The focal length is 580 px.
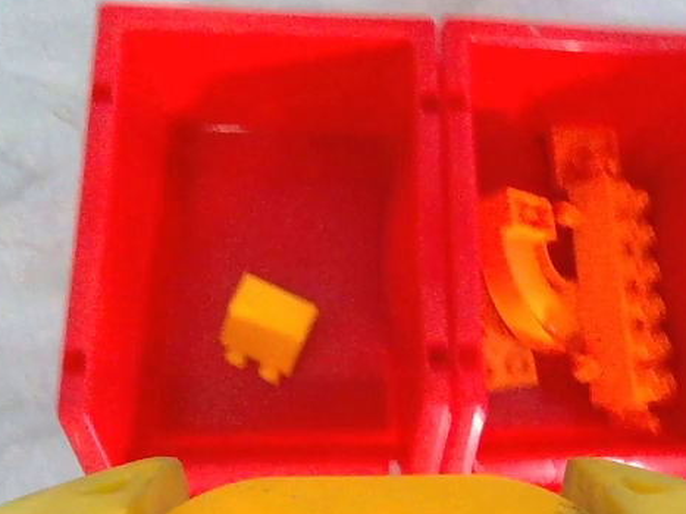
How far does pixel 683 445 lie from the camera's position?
0.709 feet

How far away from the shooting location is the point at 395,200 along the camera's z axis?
0.781ft

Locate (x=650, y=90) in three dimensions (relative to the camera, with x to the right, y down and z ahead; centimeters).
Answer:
(12.5, -6.8, 23.0)

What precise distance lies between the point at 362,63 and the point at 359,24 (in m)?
0.015

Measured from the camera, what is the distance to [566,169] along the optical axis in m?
0.266

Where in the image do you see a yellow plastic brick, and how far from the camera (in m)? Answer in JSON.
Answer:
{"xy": [271, 325], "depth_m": 0.226}

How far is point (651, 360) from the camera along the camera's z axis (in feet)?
0.736

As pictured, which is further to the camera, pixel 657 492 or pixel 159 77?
pixel 159 77

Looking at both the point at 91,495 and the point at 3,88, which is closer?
the point at 91,495

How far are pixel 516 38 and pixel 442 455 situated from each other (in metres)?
0.151

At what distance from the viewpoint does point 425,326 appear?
0.606 ft

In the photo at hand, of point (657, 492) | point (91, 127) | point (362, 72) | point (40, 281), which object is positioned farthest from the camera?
point (40, 281)

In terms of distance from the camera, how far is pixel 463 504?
78mm

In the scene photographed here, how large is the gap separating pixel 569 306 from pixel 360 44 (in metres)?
0.135

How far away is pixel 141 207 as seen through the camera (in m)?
0.223

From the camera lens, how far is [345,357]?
254 mm

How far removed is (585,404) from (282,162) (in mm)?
174

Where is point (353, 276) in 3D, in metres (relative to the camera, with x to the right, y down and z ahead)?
(0.005, 0.009, 0.263)
